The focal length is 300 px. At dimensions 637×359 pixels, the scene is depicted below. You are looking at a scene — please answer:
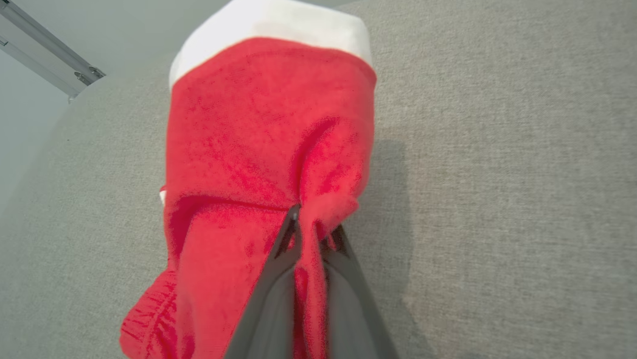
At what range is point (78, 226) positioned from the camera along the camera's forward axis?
0.292 metres

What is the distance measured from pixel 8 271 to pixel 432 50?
503 millimetres

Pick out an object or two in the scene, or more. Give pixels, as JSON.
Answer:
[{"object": "garment", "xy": [258, 153]}]

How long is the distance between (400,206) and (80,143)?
1.384 ft

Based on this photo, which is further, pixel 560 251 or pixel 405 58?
pixel 405 58

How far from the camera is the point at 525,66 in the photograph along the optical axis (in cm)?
19.1

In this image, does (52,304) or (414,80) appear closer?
(414,80)

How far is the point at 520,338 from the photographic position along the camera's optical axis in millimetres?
131

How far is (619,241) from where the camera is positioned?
0.133 metres

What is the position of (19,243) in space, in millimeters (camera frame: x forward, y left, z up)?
(336, 366, -78)

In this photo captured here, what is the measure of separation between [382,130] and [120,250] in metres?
0.238

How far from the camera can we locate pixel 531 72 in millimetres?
187

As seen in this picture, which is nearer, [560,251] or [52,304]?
[560,251]

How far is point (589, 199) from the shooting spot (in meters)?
0.144

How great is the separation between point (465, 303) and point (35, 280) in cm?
39.5

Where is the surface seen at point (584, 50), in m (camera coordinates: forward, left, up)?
(0.182, -0.157, 0.076)

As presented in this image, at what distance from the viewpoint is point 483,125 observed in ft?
0.593

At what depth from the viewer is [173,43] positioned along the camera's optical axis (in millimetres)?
749
